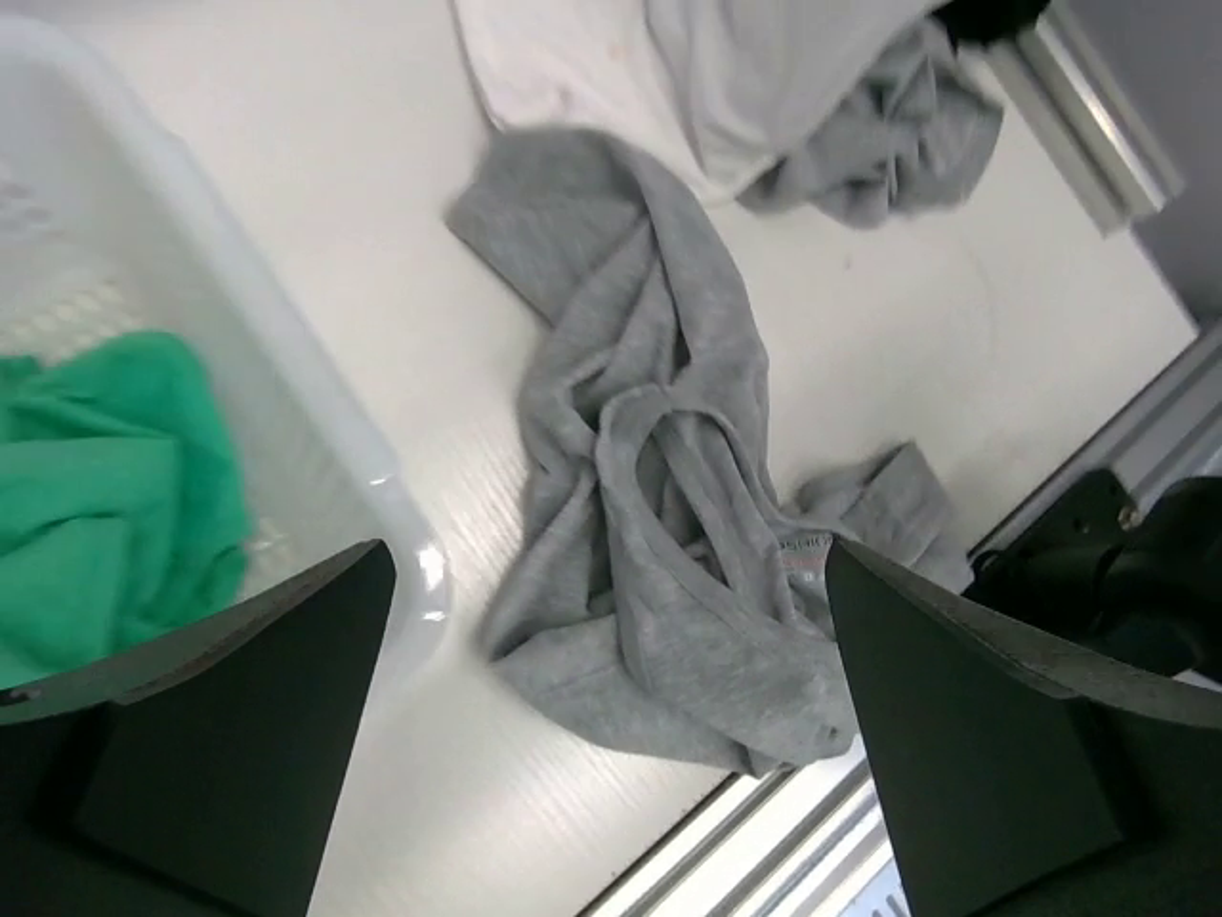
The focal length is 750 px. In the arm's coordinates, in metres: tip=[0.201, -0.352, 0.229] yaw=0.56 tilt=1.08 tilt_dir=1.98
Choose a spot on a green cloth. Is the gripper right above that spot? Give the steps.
Green cloth: pixel (125, 526)
Going straight down, the gripper lands at: (493, 583)
Error right in the picture ≈ -0.141 m
Error up in the picture ≈ 0.019 m
Picture right, in the arm's axes = (cos(yaw), sin(yaw)) = (cos(0.56), sin(0.56)) = (0.847, 0.531)
Picture up, in the arm's axes = (-sin(yaw), cos(yaw)) = (-0.531, 0.847)
Move = error right × picture right + error up × picture up = -0.141 × (0.847, 0.531) + 0.019 × (-0.531, 0.847) = (-0.130, -0.059) m
Goal = tip + move = (0.201, -0.352) + (-0.130, -0.059) = (0.071, -0.411) m
Length of the move = √((-0.130)² + (-0.059)²) = 0.143 m
Lined up (within 0.02 m)? 0.143 ≥ 0.02, so no
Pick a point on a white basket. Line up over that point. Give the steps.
White basket: pixel (121, 239)
Going straight down, the gripper lands at: (493, 583)
Error right in the picture ≈ -0.164 m
Error up in the picture ≈ 0.142 m
Picture right, in the arm's axes = (cos(yaw), sin(yaw)) = (cos(0.56), sin(0.56)) = (0.847, 0.531)
Picture up, in the arm's axes = (-sin(yaw), cos(yaw)) = (-0.531, 0.847)
Move = error right × picture right + error up × picture up = -0.164 × (0.847, 0.531) + 0.142 × (-0.531, 0.847) = (-0.214, 0.033) m
Goal = tip + move = (0.201, -0.352) + (-0.214, 0.033) = (-0.013, -0.319) m
Length of the move = √((-0.214)² + 0.033²) = 0.217 m
Lined up already (within 0.02 m)? 0.217 ≥ 0.02, so no
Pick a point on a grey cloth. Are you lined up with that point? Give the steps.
Grey cloth: pixel (659, 625)
Going straight down, the gripper lands at: (493, 583)
Error right in the picture ≈ 0.068 m
Error up in the picture ≈ -0.019 m
Picture right, in the arm's axes = (cos(yaw), sin(yaw)) = (cos(0.56), sin(0.56)) = (0.847, 0.531)
Picture up, in the arm's axes = (-sin(yaw), cos(yaw)) = (-0.531, 0.847)
Move = error right × picture right + error up × picture up = 0.068 × (0.847, 0.531) + (-0.019) × (-0.531, 0.847) = (0.068, 0.020) m
Goal = tip + move = (0.201, -0.352) + (0.068, 0.020) = (0.269, -0.332) m
Length of the move = √(0.068² + 0.020²) = 0.071 m
Lined up (within 0.02 m)? 0.071 ≥ 0.02, so no
